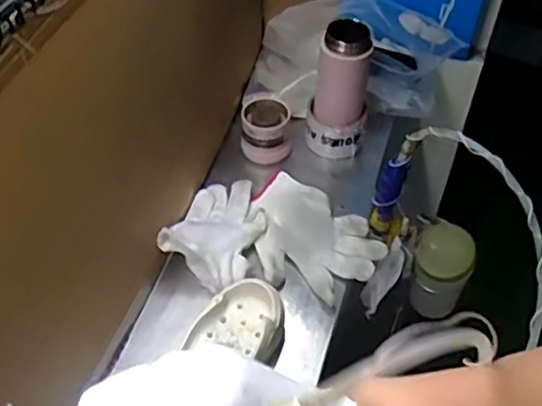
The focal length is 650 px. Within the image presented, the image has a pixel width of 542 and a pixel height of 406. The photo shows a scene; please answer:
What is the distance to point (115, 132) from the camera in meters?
0.858

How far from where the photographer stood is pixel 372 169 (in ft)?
3.313

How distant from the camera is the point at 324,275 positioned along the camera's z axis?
75.7cm

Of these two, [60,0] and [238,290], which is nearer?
[60,0]

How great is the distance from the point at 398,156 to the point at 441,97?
409 mm

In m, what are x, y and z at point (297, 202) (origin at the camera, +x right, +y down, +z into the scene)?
(0.034, -0.001, 0.809)

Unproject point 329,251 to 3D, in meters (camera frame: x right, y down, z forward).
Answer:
(0.071, 0.058, 0.779)

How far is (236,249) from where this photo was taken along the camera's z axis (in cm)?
77.0

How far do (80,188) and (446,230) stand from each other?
1.632 ft

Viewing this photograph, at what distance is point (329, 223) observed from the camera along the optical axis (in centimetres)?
79.1

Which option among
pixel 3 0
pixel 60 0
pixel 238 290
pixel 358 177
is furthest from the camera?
pixel 358 177

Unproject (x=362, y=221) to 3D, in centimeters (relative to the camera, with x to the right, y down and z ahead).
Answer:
(11.0, 2.2, 77.4)

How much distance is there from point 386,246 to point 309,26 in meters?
0.301

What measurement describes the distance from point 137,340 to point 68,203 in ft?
0.926

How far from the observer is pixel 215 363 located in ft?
0.828

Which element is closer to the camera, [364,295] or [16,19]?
[16,19]

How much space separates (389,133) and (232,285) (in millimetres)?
387

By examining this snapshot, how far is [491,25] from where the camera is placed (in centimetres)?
101.1

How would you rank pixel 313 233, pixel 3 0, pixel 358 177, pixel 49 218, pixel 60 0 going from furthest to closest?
pixel 358 177, pixel 49 218, pixel 313 233, pixel 60 0, pixel 3 0

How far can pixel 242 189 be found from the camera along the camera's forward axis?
0.835 m

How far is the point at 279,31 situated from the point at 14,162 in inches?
15.24

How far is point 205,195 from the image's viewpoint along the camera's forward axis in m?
0.829

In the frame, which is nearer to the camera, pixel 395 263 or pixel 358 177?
pixel 395 263
